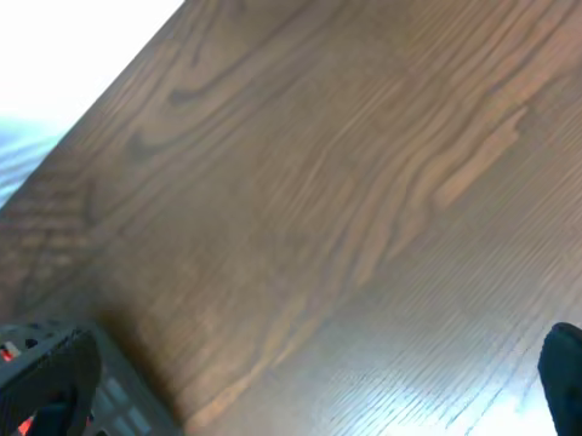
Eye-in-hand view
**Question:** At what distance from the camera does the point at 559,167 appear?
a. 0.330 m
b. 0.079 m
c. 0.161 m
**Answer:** a

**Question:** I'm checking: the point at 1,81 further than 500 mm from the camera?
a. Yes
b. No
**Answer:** b

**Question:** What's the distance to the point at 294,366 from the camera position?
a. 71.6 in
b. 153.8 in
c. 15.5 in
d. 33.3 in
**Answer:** c

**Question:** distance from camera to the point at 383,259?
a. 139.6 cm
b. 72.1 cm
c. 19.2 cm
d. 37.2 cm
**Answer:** d

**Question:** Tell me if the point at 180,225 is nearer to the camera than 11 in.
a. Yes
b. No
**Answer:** b

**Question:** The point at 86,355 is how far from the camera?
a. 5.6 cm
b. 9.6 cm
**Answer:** b

